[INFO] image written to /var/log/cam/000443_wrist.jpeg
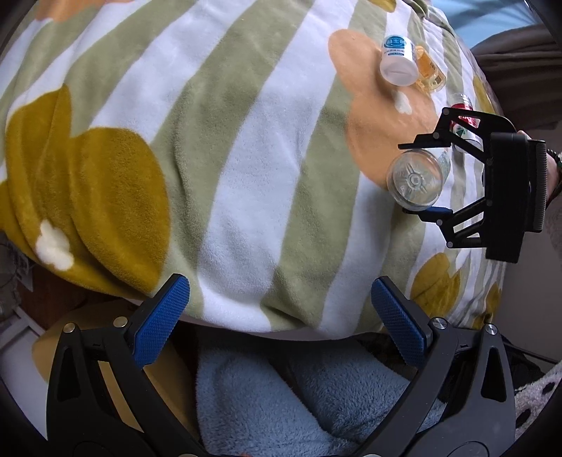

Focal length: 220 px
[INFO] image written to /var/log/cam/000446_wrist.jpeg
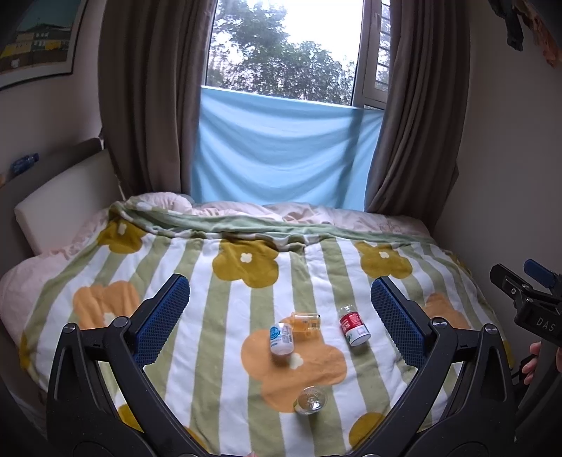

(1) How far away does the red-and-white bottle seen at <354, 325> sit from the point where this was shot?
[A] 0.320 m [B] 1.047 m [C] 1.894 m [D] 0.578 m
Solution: [D]
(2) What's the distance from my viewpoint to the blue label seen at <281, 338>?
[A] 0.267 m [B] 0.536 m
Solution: [B]
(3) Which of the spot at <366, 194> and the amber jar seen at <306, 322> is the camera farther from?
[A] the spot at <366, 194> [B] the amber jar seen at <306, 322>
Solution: [A]
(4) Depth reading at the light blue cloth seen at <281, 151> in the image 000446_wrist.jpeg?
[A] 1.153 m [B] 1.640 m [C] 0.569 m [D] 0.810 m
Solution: [A]
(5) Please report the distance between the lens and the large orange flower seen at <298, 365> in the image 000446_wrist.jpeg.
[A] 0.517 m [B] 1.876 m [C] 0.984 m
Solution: [A]
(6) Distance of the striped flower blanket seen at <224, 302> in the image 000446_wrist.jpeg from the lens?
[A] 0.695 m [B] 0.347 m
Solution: [A]
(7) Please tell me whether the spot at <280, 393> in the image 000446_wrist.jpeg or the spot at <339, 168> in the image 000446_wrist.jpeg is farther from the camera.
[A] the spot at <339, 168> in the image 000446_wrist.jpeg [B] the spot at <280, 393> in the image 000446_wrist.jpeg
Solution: [A]
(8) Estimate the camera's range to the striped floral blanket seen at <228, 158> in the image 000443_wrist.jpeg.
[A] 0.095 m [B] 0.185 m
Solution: [B]
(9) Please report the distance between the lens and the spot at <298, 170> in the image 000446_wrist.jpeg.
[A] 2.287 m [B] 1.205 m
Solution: [B]
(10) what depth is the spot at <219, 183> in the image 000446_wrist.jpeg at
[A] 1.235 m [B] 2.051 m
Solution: [A]
